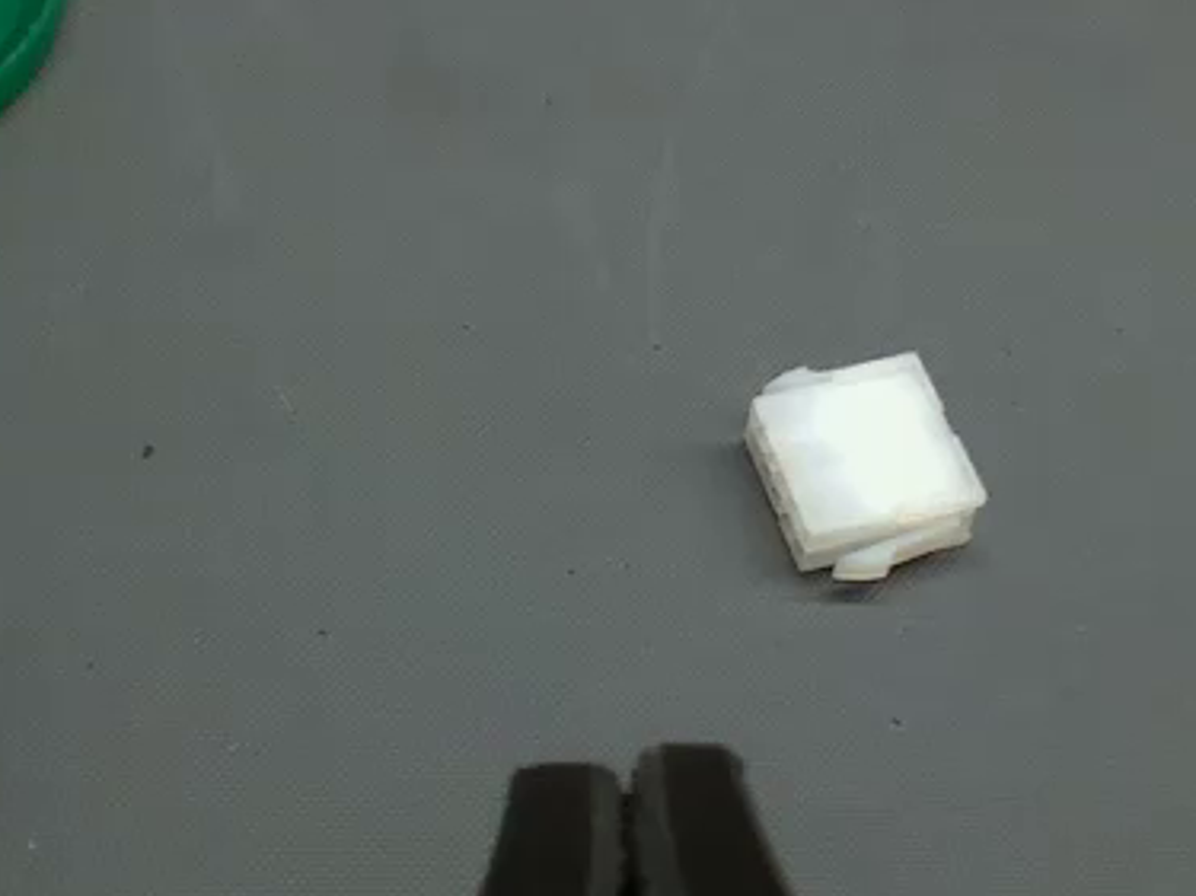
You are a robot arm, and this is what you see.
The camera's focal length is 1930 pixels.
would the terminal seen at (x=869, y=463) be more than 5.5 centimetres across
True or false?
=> false
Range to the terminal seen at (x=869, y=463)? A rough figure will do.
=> 25 centimetres
